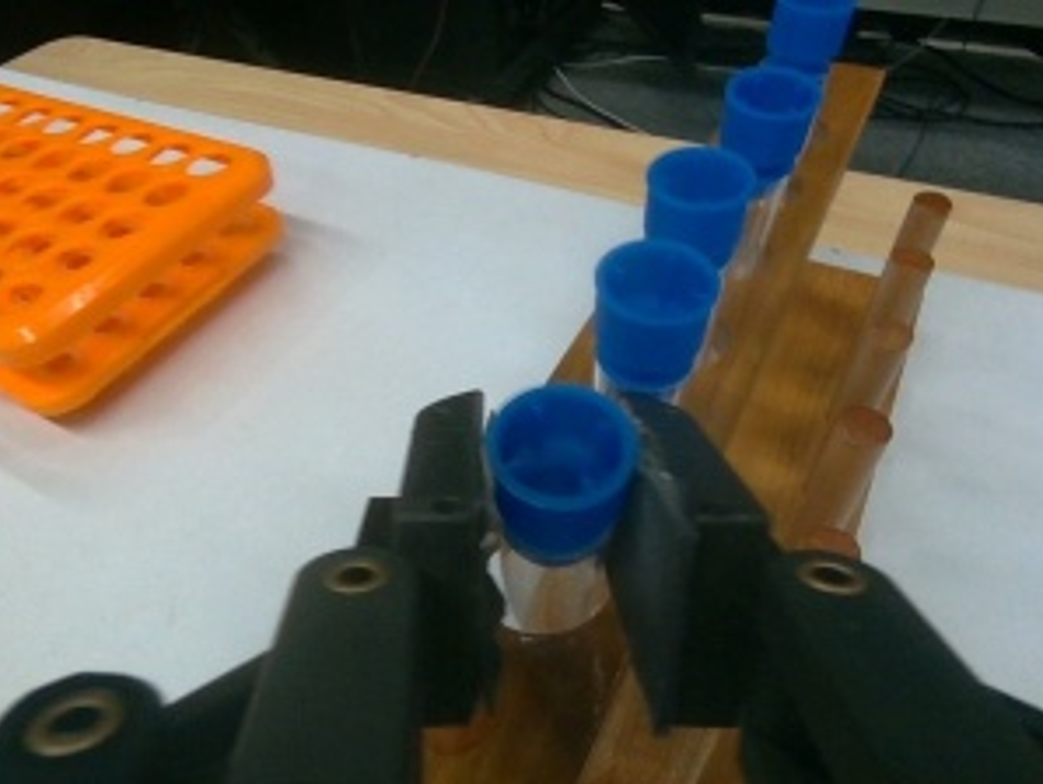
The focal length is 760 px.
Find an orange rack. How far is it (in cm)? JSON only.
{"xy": [15, 222], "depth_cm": 27.7}
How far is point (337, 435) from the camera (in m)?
0.256
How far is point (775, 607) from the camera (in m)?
0.067
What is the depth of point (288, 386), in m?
0.274
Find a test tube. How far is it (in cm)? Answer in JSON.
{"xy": [561, 432], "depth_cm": 9.0}
